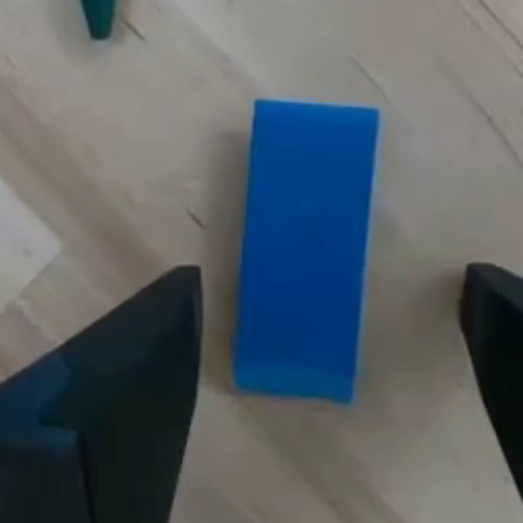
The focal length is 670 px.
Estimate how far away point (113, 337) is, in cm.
7.7
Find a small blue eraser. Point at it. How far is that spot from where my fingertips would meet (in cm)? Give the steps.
Where the fingertips would meet: at (344, 290), depth ≈ 10.9 cm
Small blue eraser: at (314, 138), depth ≈ 10.2 cm
Ahead = object depth - fingertip depth = 10.2 - 10.9 = -0.7 cm
Right of the fingertips ≈ -0.5 cm
Down from the fingertips ≈ -2.4 cm
Total distance = sqrt(ahead^2 + right^2 + down^2) = sqrt((-0.7)^2 + (-0.5)^2 + (-2.4)^2) = 2.5 cm
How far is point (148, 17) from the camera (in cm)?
11.6
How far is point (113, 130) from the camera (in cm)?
11.7
